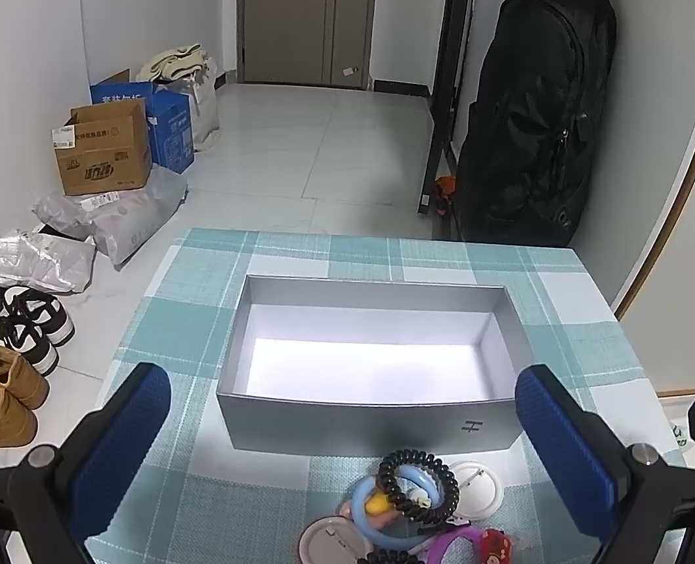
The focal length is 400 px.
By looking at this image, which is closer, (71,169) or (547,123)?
(547,123)

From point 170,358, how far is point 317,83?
246.2 centimetres

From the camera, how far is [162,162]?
121.7 cm

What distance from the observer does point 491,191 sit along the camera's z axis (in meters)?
0.563

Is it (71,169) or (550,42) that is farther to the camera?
(71,169)

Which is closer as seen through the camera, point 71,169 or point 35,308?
point 35,308

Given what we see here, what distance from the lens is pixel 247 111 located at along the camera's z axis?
1911 millimetres

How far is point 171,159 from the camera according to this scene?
1.254m

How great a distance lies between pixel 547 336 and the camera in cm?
32.1

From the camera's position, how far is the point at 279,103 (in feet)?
6.650

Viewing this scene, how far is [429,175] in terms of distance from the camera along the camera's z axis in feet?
3.752

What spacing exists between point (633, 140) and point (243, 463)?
54.9 cm

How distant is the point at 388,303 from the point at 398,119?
1891mm

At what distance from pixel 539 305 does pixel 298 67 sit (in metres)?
2.419

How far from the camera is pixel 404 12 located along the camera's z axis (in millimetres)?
2001

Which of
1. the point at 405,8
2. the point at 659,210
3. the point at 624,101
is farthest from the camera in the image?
the point at 405,8

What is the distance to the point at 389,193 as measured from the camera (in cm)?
135.2

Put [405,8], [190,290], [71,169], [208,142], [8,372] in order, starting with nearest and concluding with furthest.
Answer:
[190,290], [8,372], [71,169], [208,142], [405,8]

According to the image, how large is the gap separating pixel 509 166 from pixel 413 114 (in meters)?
1.715

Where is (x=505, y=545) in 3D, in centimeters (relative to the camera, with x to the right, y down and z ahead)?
(8.5, 14.3, 17.2)

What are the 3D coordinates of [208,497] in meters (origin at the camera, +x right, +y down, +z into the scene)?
(-0.080, 0.128, 0.204)

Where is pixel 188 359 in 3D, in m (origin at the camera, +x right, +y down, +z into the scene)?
(-0.117, 0.059, 0.279)

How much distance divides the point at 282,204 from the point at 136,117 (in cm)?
53.0
